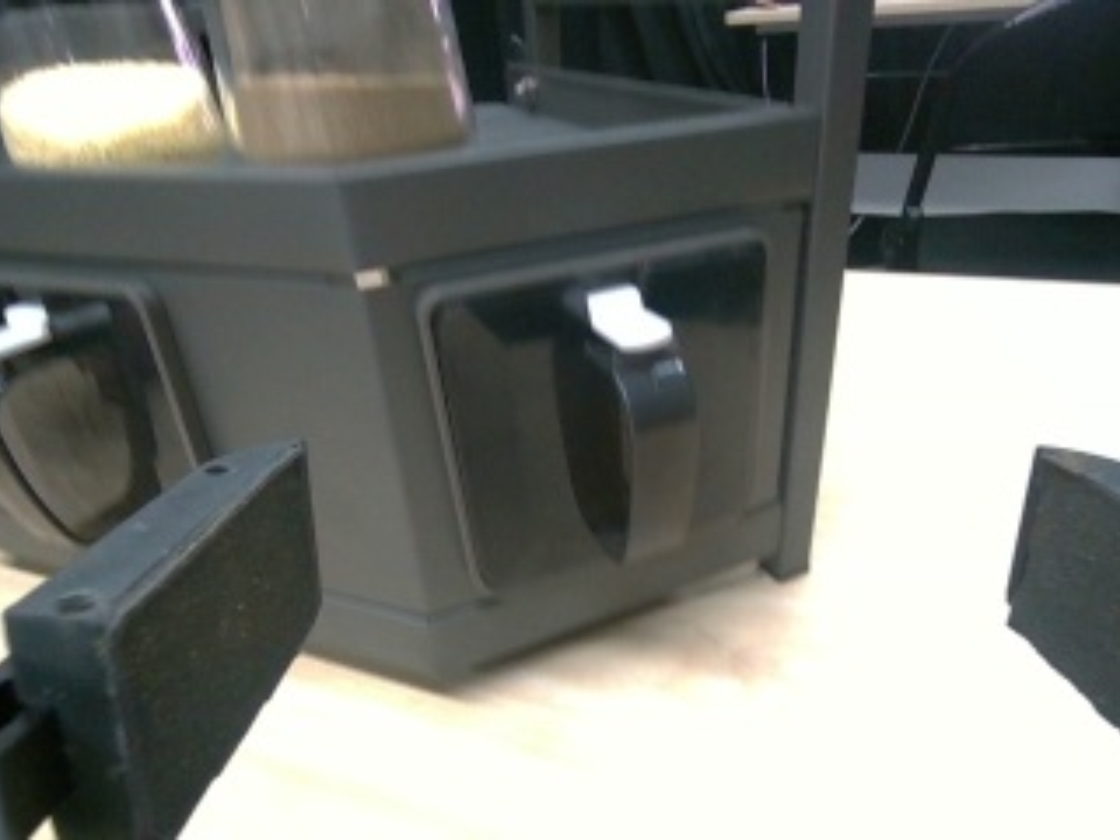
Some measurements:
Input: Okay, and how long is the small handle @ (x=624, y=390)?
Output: I'd say 6.0 centimeters.
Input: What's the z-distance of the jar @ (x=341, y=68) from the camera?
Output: About 17.5 centimeters.
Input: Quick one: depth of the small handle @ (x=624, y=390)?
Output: Roughly 15.5 centimeters from the viewpoint.
